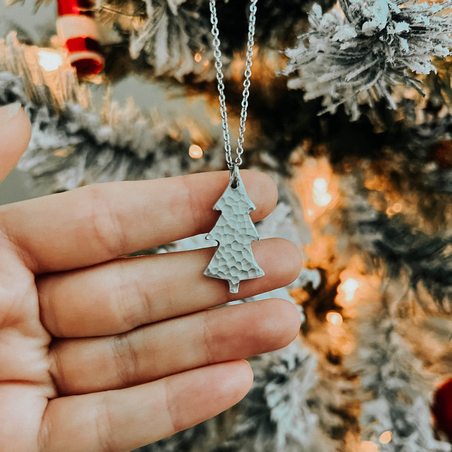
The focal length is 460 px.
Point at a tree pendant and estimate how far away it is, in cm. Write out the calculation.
Location: (234, 236)
Edges: (233, 292), (235, 164)
Span in the image = sqrt((235 - 233)^2 + (292 - 164)^2) = 128 px
Real span: about 3.5 cm
Distance = focal length * real span / span in the image = 460 * 3.5 / 128 = 12.6 cm
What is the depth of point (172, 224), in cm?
12.6
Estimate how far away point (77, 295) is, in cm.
12.5
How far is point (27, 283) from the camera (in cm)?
12.3
